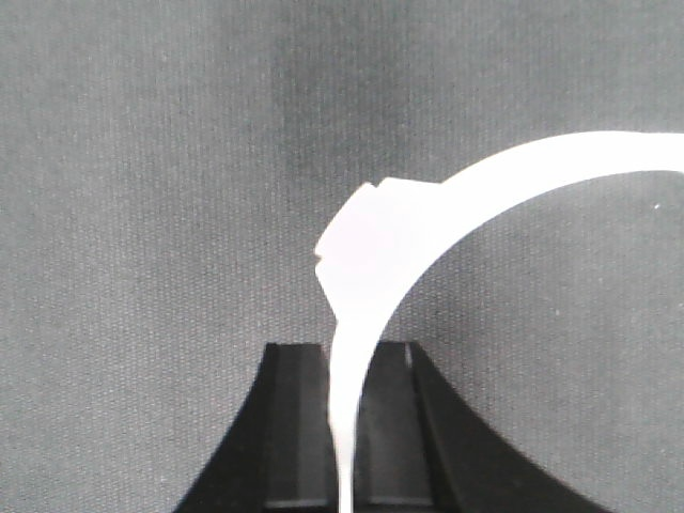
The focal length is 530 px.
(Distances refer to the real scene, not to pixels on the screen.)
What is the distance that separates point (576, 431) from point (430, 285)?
0.267 ft

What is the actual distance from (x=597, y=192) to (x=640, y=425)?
93mm

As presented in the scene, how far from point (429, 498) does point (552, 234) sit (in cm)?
14.9

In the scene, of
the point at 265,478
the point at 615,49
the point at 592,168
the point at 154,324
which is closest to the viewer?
the point at 265,478

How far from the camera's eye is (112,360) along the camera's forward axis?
0.223m

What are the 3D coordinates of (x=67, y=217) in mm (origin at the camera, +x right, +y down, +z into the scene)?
(-113, -9, 220)

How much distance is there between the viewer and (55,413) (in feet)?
0.740

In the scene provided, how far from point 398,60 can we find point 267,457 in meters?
0.164

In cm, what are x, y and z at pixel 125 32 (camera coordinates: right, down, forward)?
(-8.6, -8.3, 21.4)

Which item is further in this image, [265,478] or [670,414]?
[670,414]

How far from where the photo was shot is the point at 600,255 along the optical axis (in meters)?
0.206

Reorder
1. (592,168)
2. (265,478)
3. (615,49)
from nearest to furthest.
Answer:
(265,478) < (592,168) < (615,49)

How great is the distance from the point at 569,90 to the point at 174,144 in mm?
155

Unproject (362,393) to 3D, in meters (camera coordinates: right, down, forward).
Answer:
(0.004, 0.029, 0.099)

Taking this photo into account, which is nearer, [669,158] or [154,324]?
[669,158]

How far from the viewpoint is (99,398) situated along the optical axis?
22.4 cm

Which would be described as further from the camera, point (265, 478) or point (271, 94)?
point (271, 94)

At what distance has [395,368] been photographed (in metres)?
0.104

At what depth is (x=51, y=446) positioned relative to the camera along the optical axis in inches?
8.91

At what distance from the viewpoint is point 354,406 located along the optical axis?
97 mm

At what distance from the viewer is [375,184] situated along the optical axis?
0.210 meters

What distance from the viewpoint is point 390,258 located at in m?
0.105

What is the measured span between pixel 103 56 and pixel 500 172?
17.5 centimetres
